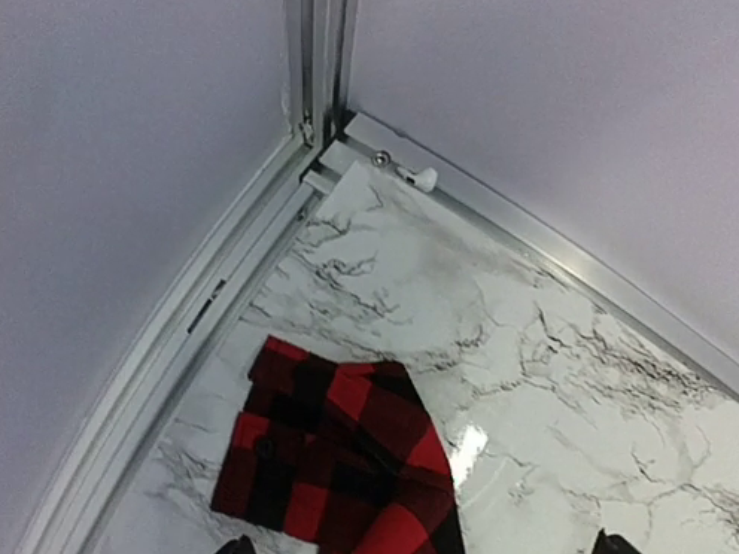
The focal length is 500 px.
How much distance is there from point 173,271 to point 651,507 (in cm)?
34.2

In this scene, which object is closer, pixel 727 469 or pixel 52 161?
pixel 52 161

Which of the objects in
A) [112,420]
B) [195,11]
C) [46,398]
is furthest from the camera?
[112,420]

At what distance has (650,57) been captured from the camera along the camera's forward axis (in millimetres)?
181

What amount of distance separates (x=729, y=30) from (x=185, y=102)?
245 millimetres

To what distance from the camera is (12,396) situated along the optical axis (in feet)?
0.655

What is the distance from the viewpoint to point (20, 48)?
0.124 m

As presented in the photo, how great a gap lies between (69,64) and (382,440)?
0.747 feet

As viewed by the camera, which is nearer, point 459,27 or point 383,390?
point 459,27

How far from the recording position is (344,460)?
25.9 cm

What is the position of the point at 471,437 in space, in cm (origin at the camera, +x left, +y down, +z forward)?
(-5.8, 9.1, 27.3)

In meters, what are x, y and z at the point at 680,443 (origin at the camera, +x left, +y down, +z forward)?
(-0.207, 0.110, 0.279)

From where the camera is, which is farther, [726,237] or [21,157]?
[726,237]

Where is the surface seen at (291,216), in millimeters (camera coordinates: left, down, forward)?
(50, -38, 316)

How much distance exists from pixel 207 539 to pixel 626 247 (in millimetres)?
310

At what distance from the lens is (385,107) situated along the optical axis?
1.084 ft

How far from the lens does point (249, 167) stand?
33.4 centimetres

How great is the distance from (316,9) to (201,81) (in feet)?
0.254

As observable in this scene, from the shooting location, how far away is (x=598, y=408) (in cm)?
28.3

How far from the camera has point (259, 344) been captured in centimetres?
28.1

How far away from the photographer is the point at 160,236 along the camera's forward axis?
0.274m

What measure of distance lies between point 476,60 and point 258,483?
0.836ft

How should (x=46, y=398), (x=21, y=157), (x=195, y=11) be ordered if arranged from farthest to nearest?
(x=46, y=398) → (x=195, y=11) → (x=21, y=157)
